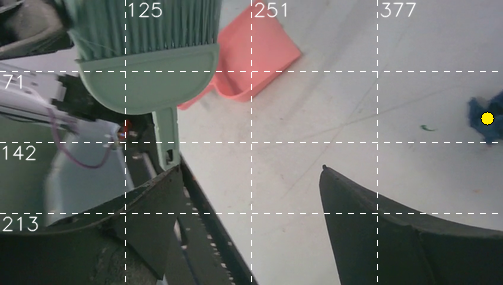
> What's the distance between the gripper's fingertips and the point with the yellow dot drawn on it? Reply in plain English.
roughly 18.2 cm
